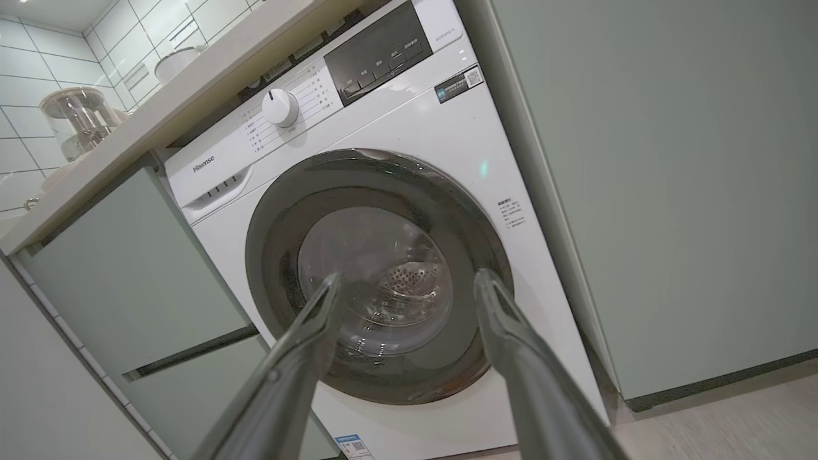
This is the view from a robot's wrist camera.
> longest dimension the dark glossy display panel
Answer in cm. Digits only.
15.5
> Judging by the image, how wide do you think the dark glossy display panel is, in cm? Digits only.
8.3
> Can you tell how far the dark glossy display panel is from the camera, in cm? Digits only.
45.8
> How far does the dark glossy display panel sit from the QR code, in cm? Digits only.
15.0
